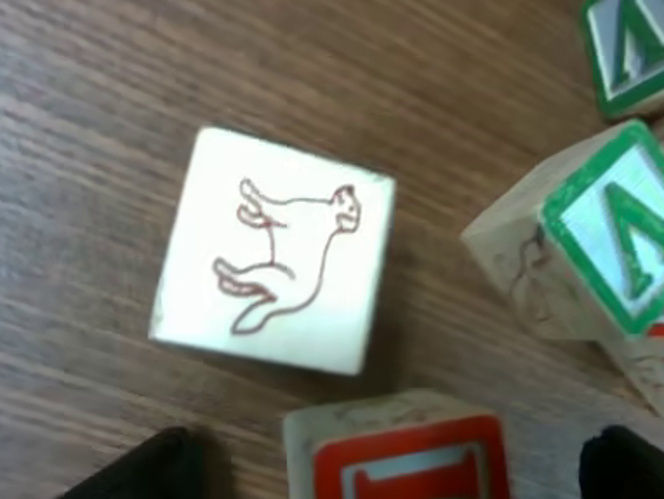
Q1. how far r the fingers from the red-faced cube at (395, 458)
A1. 1.4 centimetres

